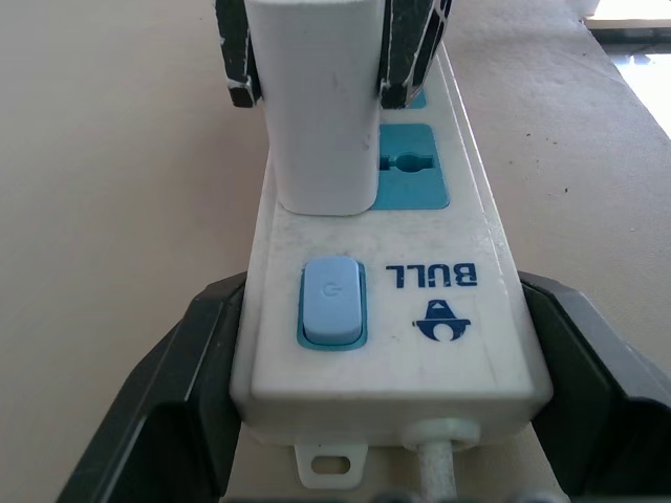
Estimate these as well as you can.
From where the picture was taken, the blue switch is about 7.9 centimeters away.
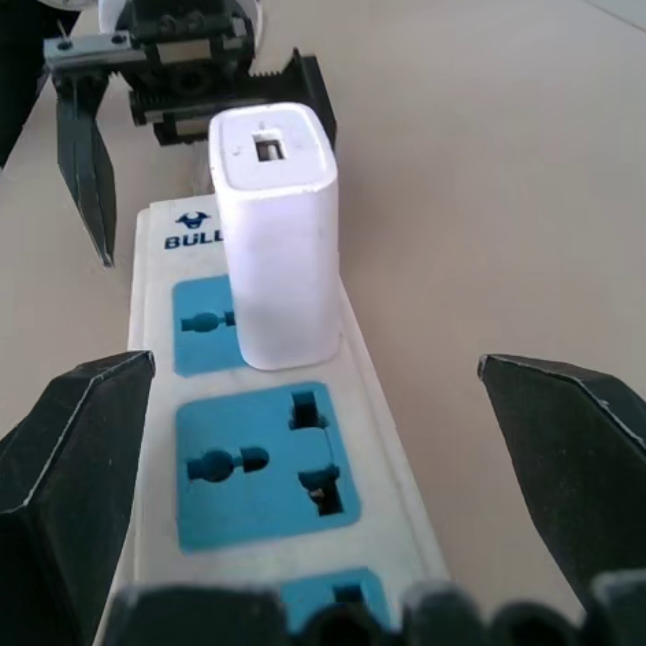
From where the picture was taken, the white charger is about 10.8 centimeters away.
